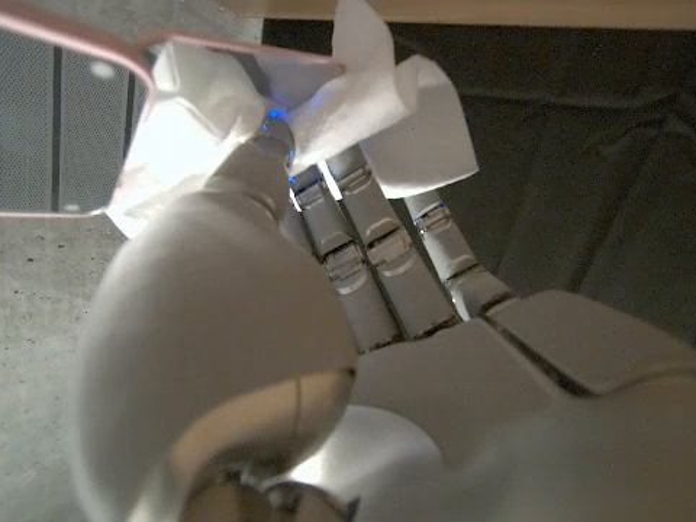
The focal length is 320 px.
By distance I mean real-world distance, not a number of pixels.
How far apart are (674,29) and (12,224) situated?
3.388 ft

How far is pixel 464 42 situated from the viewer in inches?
18.64

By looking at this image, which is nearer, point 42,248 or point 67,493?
point 42,248

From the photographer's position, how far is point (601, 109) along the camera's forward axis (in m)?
0.374

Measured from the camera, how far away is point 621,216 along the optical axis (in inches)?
14.32

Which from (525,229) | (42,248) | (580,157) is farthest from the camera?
(42,248)

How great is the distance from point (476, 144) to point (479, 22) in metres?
0.144

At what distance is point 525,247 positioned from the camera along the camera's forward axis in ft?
1.401

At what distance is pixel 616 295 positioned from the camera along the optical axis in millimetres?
367

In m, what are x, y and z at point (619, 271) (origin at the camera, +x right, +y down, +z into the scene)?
(0.300, 0.012, 0.365)

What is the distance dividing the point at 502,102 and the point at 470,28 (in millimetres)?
114

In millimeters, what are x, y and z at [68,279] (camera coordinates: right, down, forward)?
(-634, 38, 714)

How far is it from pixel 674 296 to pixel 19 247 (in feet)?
3.417

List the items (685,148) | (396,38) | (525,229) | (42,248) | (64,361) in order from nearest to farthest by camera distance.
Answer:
(685,148)
(525,229)
(396,38)
(42,248)
(64,361)

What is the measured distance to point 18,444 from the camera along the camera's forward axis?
0.740 m

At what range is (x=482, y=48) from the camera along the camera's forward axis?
1.504 feet

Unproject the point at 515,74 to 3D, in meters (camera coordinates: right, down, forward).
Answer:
(0.217, -0.221, 0.430)

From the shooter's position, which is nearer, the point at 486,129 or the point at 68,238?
the point at 486,129

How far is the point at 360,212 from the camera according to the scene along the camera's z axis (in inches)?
4.60

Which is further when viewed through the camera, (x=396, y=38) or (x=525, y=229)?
(x=396, y=38)

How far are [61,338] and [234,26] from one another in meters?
0.800

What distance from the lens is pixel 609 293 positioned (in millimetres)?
371

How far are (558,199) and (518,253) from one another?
7.4 centimetres
